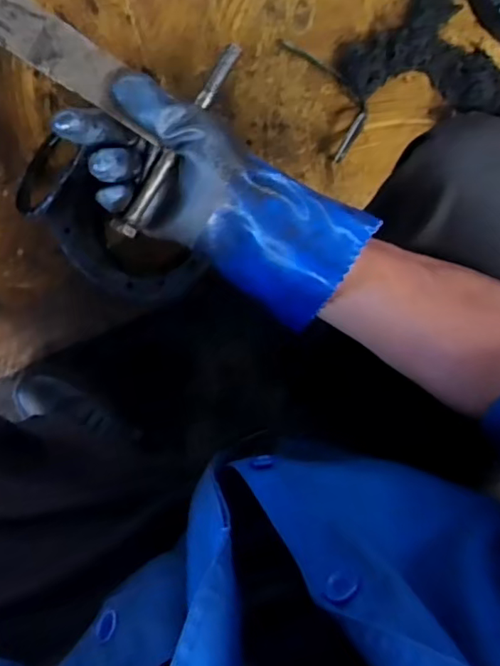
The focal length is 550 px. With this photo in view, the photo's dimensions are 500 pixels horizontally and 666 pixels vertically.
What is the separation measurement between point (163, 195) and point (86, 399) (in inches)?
19.52

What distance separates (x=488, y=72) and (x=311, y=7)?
1.000 feet

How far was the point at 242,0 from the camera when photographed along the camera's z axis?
83.2cm

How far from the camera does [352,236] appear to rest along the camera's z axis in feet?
1.18

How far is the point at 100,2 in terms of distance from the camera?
81.3 centimetres

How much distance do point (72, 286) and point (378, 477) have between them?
23.08 inches

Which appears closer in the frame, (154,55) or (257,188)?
(257,188)

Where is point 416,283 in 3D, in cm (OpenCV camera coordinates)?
(11.4, -3.6, 37.4)

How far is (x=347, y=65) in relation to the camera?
0.83 metres

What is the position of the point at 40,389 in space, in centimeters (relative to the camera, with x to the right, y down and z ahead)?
(-29.6, 7.5, 80.1)

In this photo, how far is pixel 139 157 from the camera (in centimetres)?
38.1

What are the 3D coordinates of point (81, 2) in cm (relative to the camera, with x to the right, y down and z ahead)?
(-25.6, -50.7, 81.0)

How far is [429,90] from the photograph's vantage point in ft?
2.82

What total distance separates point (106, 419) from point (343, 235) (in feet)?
1.75

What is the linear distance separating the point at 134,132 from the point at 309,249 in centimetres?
14.4

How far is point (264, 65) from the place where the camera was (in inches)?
32.98

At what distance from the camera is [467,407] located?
39.6 cm

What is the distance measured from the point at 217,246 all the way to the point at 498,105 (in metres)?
0.70

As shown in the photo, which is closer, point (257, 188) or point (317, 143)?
point (257, 188)

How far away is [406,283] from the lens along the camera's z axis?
0.37 metres

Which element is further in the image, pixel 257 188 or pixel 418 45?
pixel 418 45
